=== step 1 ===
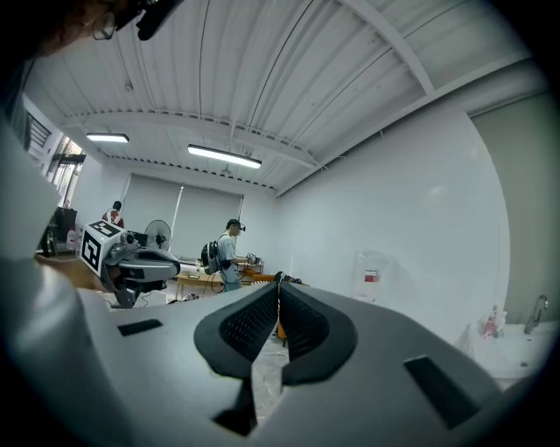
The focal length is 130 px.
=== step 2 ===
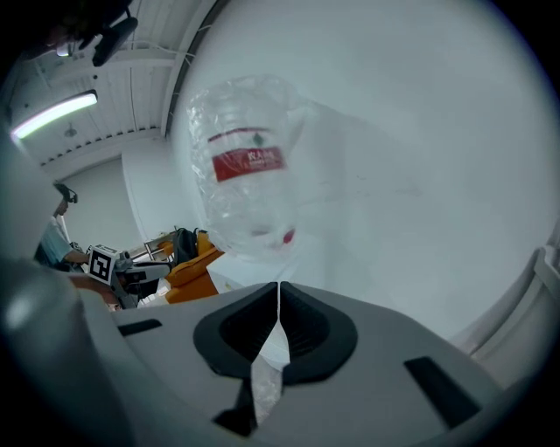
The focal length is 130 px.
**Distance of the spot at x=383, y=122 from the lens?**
~0.25 metres

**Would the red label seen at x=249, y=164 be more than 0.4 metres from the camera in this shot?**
Nope

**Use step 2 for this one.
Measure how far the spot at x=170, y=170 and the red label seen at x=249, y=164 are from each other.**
~2.81 metres

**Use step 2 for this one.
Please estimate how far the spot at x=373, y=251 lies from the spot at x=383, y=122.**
~0.40 metres

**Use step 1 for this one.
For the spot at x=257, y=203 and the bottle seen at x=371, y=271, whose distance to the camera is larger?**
The spot at x=257, y=203

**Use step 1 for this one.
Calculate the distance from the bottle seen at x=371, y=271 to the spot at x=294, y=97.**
~1.81 metres

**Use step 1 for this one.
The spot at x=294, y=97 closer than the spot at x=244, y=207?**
Yep

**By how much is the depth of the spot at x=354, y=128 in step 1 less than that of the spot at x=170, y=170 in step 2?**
0.69 metres

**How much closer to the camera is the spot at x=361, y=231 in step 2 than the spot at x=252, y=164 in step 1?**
1.48 metres

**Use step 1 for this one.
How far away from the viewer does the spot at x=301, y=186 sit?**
~2.72 metres

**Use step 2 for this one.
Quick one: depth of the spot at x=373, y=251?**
~0.39 metres

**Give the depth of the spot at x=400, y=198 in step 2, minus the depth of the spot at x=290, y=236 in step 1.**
-2.49 metres

